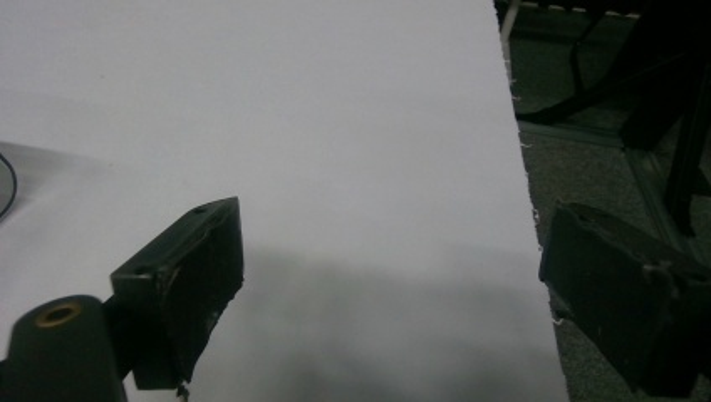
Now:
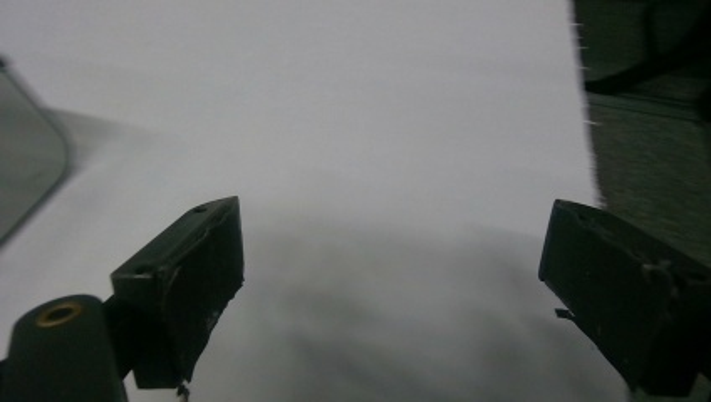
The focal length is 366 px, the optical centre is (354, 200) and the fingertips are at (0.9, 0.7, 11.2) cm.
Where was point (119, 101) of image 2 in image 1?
[70, 132]
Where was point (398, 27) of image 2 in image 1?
[350, 63]
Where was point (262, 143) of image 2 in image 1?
[224, 170]
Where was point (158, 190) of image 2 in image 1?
[114, 219]
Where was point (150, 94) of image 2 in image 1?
[103, 125]
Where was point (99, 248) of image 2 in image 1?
[48, 281]
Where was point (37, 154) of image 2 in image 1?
out of view
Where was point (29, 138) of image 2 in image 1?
out of view
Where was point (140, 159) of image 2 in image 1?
[93, 190]
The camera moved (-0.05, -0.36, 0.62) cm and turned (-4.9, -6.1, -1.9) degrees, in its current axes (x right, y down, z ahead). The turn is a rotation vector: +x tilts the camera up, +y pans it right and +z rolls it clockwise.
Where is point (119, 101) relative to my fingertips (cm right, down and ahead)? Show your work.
Same point in image 1: (70, 132)
Lens distortion: small
Corrected for the turn = (70, 132) rotated by (4.9, 6.1, 1.9) degrees = (126, 97)
Shift in x = 126 - 119 = 7 px, too small to triangulate
Depth ≈ 18.1 cm
Right of the camera ≈ -11.8 cm
Down from the camera ≈ -5.0 cm
From the fingertips = (right, down, depth) - fingertips = (-11.8, -5.0, 18.1) - (0.9, 0.7, 11.2) = (-12.7, -5.7, 6.9) cm
Is that point where the fingertips would close? no
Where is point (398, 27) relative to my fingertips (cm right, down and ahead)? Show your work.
Same point in image 1: (350, 63)
Lens distortion: small
Corrected for the turn = (350, 63) rotated by (4.9, 6.1, 1.9) degrees = (395, 26)
Shift in x = 395 - 398 = -3 px, too small to triangulate
Depth ≈ 21.8 cm
Right of the camera = (x - centre x) · depth / focal length = (398 - 354) · 21.8 / 366 = 2.6 cm
Down from the camera = (y - centre y) · depth / focal length = (27 - 200) · 21.8 / 366 = -10.3 cm
From the fingertips = (right, down, depth) - fingertips = (2.6, -10.3, 21.8) - (0.9, 0.7, 11.2) = (1.7, -11.0, 10.6) cm
Is that point where the fingertips would close? no
